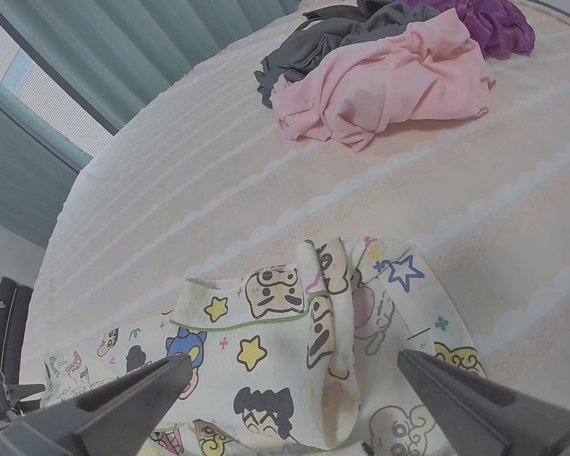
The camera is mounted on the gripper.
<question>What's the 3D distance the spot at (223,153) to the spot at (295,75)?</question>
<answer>Approximately 152 millimeters</answer>
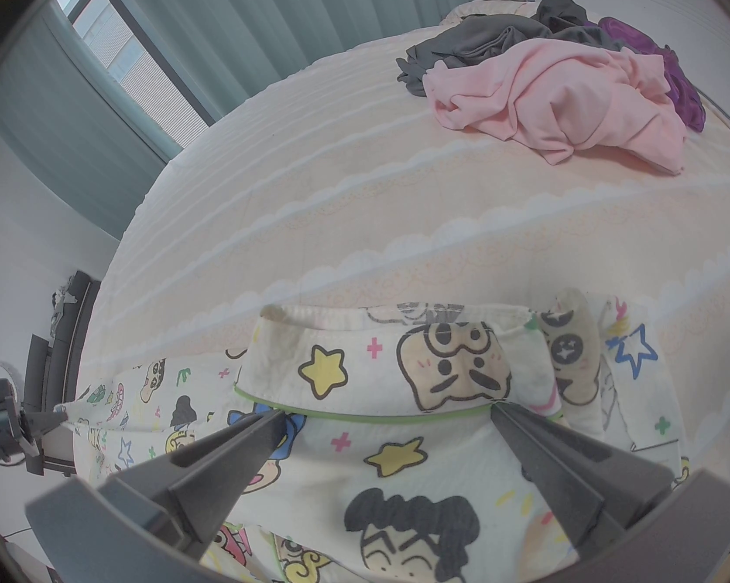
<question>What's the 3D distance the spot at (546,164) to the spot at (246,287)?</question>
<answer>Approximately 230 millimeters</answer>
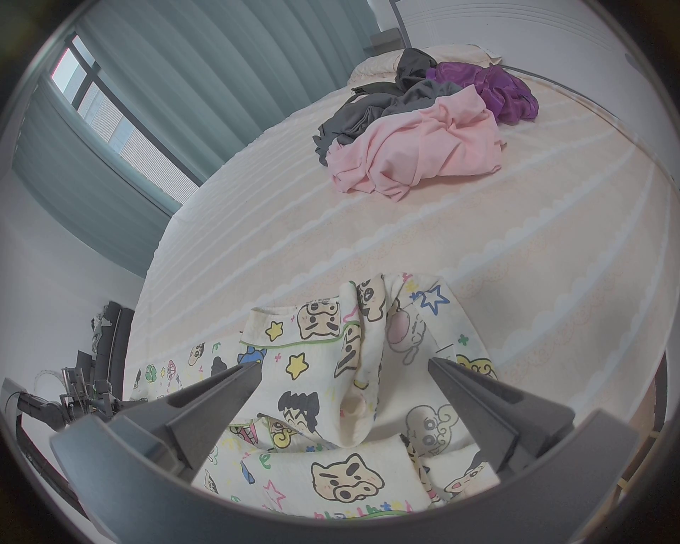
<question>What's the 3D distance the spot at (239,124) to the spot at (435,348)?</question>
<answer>Approximately 1595 millimeters</answer>
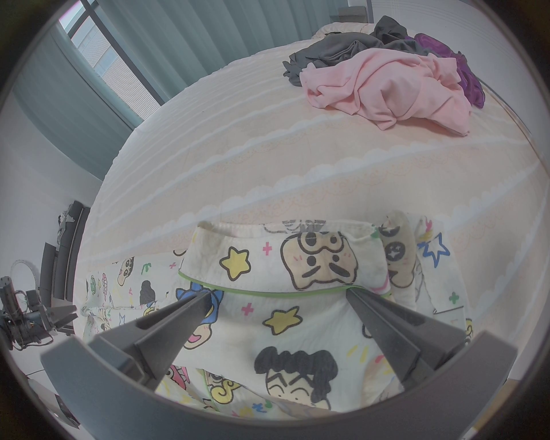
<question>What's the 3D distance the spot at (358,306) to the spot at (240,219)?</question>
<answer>Approximately 105 millimeters</answer>
